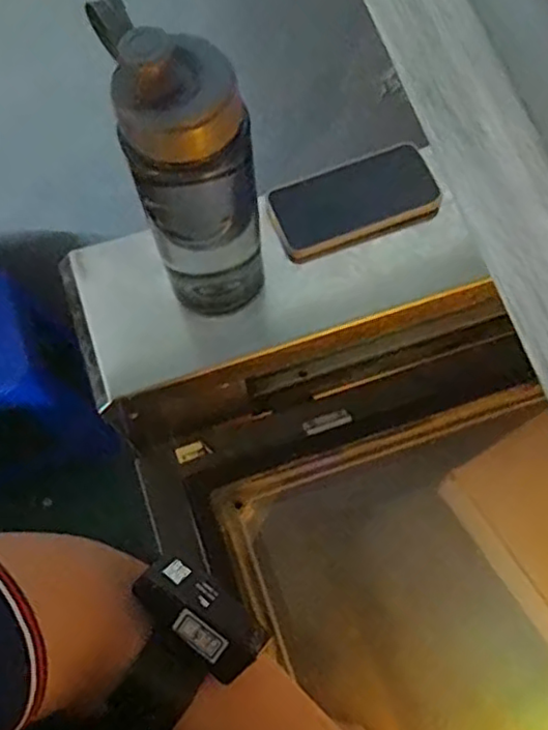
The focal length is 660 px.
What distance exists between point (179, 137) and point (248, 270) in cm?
18.7

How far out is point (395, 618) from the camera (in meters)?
0.89

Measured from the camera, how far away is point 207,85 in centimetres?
42.8

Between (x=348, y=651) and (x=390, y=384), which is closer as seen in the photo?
(x=390, y=384)

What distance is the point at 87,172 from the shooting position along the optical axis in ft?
4.62

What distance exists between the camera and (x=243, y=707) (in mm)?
354

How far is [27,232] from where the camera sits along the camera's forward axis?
1468 mm

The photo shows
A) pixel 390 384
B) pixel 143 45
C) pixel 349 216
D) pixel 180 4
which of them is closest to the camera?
pixel 143 45

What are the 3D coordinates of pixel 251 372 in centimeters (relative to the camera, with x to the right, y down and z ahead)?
(-2.2, 0.8, 64.2)

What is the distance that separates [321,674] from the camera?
0.90 meters

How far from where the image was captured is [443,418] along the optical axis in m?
0.71

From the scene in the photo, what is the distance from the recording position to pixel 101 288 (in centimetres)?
64.9

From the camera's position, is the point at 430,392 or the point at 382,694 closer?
the point at 430,392

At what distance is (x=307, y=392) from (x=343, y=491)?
25.1cm

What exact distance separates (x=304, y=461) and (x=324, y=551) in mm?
282

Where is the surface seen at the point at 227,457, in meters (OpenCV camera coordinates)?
(-0.050, 0.100, 0.708)

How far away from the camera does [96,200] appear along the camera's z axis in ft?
4.81

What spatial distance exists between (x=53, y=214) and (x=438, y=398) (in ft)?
3.47

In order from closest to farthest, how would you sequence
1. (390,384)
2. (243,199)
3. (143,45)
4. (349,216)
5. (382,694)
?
(143,45)
(243,199)
(349,216)
(390,384)
(382,694)

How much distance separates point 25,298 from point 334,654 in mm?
1005

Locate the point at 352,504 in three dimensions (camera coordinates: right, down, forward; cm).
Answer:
(11.2, 20.0, 92.1)

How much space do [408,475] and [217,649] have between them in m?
0.62
